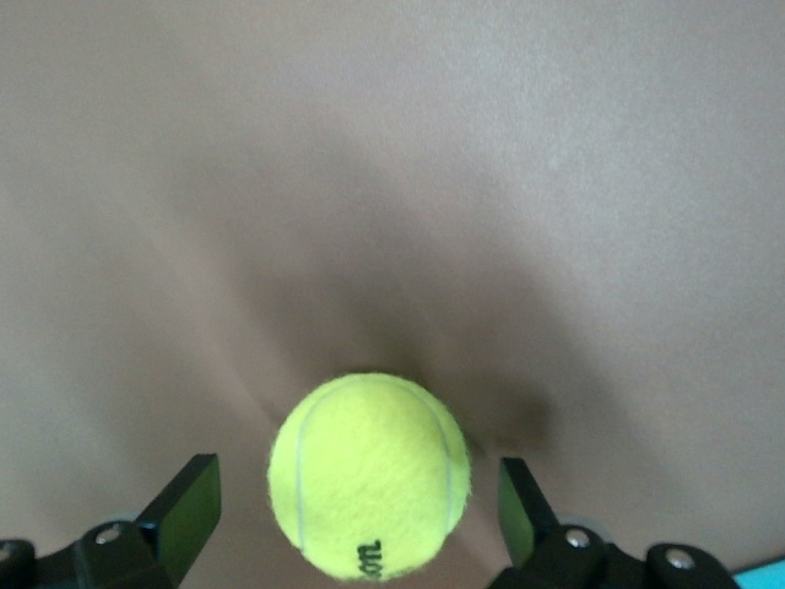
(1) How far into the scene is the tennis ball @ <369, 469>, counting from the camera?
Solution: It's 5.5 in away.
